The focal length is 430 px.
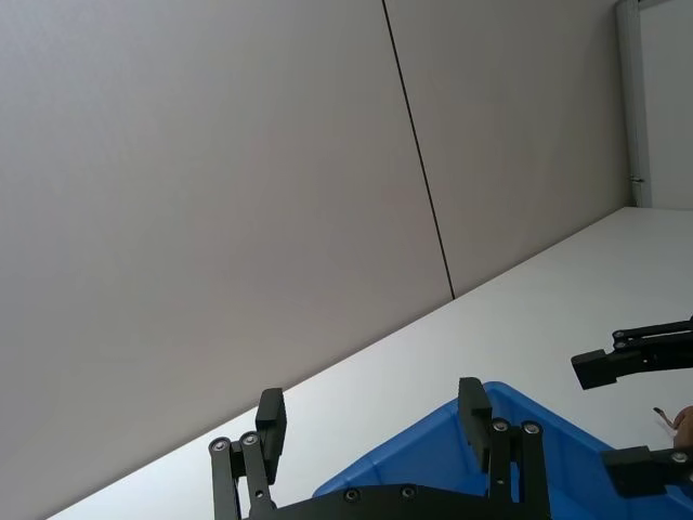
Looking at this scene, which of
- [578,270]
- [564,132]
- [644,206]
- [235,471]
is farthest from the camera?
[644,206]

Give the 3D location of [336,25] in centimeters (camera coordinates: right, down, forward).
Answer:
(-1.5, -27.7, 51.5)

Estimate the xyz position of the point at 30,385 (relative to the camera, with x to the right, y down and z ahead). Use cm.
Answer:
(-31.6, 13.1, 42.1)

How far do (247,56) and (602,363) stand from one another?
448mm

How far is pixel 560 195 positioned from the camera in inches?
28.84

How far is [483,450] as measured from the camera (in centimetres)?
15.1

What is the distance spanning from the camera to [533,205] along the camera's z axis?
0.707 meters

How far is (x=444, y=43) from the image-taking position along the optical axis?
0.584m

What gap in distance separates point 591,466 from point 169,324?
1.360ft

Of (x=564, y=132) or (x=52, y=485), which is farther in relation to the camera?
(x=564, y=132)

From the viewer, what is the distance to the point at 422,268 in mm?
626

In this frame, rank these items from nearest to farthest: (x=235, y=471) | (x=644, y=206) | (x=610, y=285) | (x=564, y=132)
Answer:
(x=235, y=471)
(x=610, y=285)
(x=564, y=132)
(x=644, y=206)

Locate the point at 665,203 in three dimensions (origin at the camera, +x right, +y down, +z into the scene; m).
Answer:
(0.562, -0.090, 0.749)

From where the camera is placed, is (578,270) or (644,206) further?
(644,206)

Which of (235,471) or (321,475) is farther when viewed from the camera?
(321,475)

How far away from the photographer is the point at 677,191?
28.53 inches

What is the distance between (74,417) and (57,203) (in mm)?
223

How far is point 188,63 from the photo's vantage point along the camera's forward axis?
0.449 metres

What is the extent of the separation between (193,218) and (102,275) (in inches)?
4.28

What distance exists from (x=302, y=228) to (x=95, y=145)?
0.776 ft

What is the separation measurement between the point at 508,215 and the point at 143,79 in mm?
544

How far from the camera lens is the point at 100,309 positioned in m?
0.441

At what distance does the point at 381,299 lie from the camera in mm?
602
